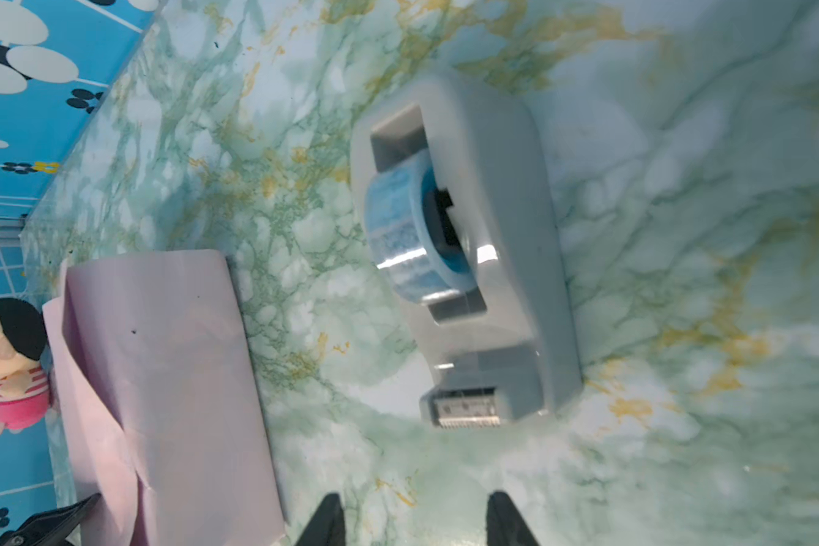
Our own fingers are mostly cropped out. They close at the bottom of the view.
Operator: alignment move for the grey tape dispenser, in mm?
Robot: 22 mm to the right / 42 mm up
Operator: How far are the fingers' ends from the paper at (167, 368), in mm?
Robot: approximately 196 mm
Operator: if the hand moves 20 mm straight ahead, does it still fall short of the grey tape dispenser
(yes/no)
Robot: yes
